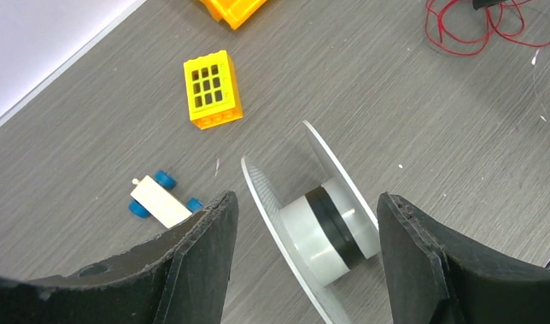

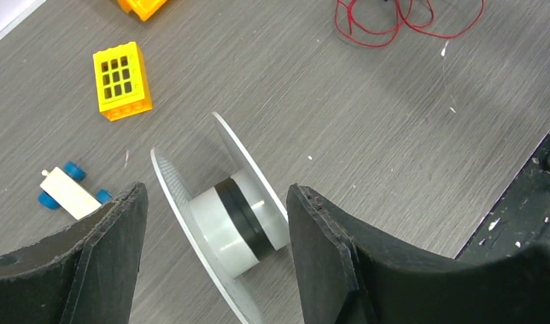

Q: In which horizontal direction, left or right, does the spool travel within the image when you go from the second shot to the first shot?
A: Right.
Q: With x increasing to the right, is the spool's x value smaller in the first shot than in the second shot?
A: No.
